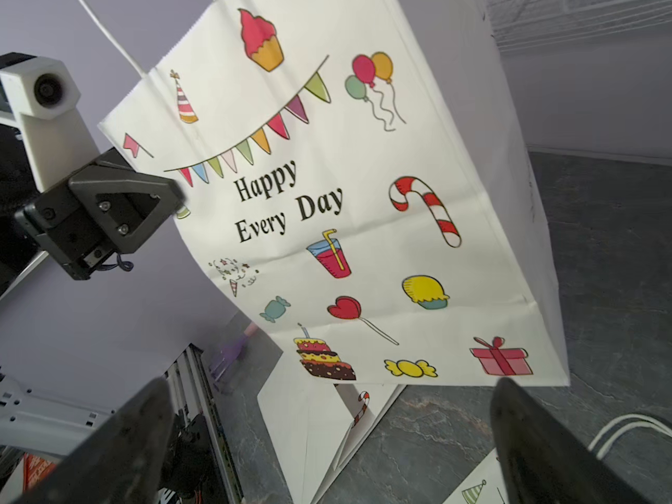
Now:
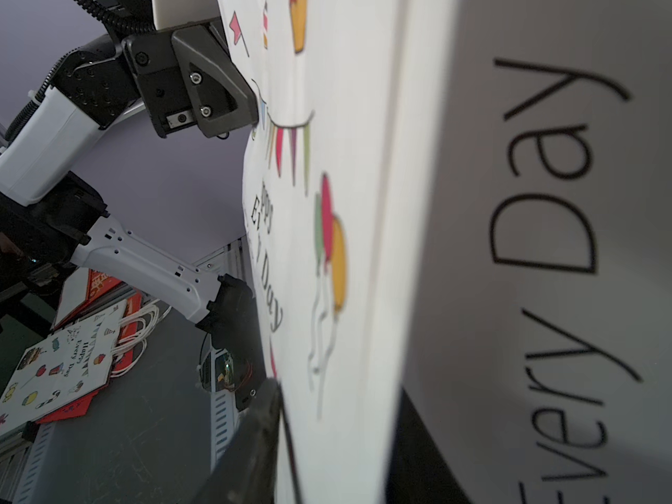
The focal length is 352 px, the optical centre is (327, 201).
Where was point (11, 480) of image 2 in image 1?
out of view
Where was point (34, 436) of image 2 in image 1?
out of view
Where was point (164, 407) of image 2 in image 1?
out of view
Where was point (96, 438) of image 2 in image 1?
out of view
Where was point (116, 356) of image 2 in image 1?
out of view
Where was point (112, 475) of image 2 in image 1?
out of view
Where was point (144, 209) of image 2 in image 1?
[61, 374]
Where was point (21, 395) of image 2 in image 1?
out of view
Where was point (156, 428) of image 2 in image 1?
out of view
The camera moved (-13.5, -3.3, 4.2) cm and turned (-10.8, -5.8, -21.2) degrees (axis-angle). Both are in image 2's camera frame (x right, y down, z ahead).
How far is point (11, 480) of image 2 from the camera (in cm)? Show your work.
Match in image 1: out of view, so can't triangulate
Estimated depth ≈ 62.5 cm
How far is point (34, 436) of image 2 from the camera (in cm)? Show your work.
Match in image 1: out of view, so can't triangulate
Estimated depth ≈ 67.8 cm
